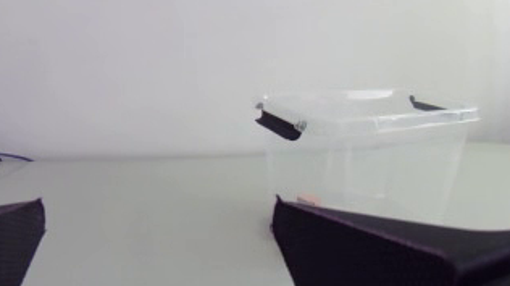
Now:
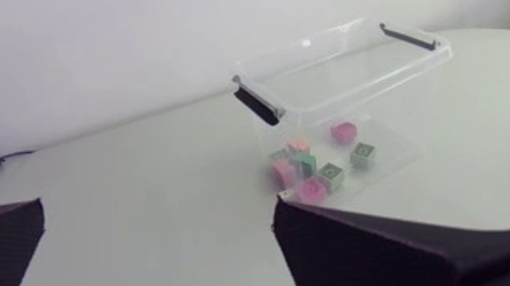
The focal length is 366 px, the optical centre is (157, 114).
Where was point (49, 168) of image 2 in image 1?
[48, 178]
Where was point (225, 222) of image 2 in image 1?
[212, 255]
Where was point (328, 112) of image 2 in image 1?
[350, 129]
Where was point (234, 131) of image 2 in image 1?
[241, 185]
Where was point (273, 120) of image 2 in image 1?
[294, 134]
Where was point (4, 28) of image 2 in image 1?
[44, 28]
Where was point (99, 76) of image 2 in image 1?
[120, 103]
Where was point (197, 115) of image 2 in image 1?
[206, 166]
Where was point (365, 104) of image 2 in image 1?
[389, 134]
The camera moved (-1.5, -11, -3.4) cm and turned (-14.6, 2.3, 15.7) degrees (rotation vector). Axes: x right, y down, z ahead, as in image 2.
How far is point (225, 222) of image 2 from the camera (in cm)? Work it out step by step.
Match in image 1: (212, 255)
Lens distortion: too large to triangulate
Depth: about 48.7 cm
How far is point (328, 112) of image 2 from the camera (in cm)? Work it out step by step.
Match in image 1: (350, 129)
Lens distortion: too large to triangulate
Depth: about 34.0 cm
